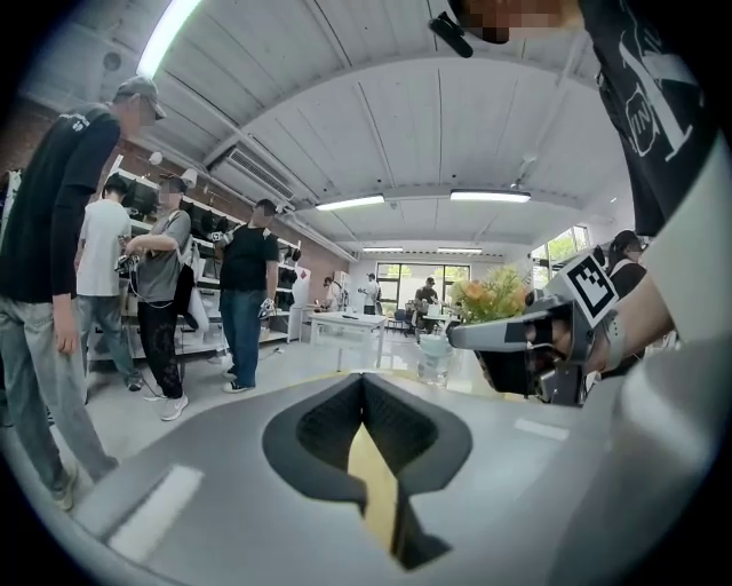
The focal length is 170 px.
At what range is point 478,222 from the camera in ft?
11.180

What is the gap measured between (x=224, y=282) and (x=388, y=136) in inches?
94.05

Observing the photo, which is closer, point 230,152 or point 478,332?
point 478,332

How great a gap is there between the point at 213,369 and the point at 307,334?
82.92 inches

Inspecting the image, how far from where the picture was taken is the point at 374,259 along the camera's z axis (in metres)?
5.691

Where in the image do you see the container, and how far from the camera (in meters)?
(432, 356), 0.424 meters

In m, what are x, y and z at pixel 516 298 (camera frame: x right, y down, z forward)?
(0.248, 0.014, 0.224)

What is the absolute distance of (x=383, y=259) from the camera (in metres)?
5.611

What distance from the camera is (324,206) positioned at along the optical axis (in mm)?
2784

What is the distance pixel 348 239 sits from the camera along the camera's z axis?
514.2cm

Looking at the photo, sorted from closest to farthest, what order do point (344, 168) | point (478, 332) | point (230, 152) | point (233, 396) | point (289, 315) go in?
point (478, 332) → point (233, 396) → point (230, 152) → point (344, 168) → point (289, 315)

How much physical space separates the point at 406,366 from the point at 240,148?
4.051 m

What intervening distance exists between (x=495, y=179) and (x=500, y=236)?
2416 millimetres

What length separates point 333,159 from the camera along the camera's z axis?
84.85 inches

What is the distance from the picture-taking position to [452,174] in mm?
2176

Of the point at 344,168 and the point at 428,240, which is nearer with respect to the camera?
the point at 344,168

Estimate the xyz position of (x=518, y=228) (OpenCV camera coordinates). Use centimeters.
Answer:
(377.5, -147.7, 319.5)

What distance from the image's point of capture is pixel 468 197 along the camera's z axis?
2.129 meters
